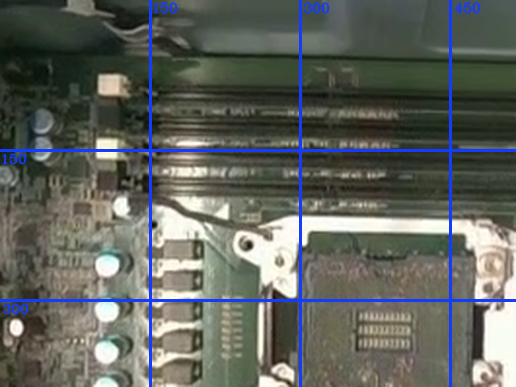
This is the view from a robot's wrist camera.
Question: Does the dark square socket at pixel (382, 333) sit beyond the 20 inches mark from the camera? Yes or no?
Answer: No

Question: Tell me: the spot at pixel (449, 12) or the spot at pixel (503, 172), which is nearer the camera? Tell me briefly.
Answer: The spot at pixel (449, 12).

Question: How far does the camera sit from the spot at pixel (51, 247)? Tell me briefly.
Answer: Looks like 11.0 inches.

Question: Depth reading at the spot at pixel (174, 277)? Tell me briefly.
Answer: 10.4 inches.

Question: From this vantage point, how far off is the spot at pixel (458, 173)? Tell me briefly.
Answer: 10.0 inches from the camera.

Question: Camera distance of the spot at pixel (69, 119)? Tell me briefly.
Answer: About 11.0 inches.

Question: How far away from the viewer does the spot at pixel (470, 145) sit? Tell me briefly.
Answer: I'd estimate 10.0 inches.

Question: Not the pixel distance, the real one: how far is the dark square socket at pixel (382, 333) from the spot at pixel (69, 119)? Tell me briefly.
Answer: Straight line: 5.1 inches.

